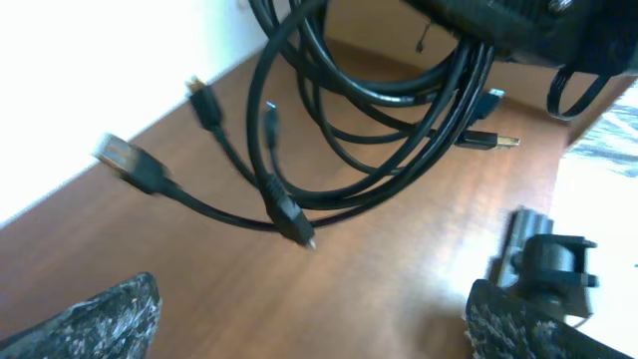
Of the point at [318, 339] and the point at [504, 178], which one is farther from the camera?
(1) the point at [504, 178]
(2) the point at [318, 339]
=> 1
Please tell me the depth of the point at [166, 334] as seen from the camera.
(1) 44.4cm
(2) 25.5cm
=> 1
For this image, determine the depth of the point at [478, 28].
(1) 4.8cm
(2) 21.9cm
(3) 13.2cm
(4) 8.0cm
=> 3
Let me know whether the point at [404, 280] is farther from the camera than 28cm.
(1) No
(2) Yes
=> 2
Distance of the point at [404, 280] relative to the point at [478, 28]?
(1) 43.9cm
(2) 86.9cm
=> 1
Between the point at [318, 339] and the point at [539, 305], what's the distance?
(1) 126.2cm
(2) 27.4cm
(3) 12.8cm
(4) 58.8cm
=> 2
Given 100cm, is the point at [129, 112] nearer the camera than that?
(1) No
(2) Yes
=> 2
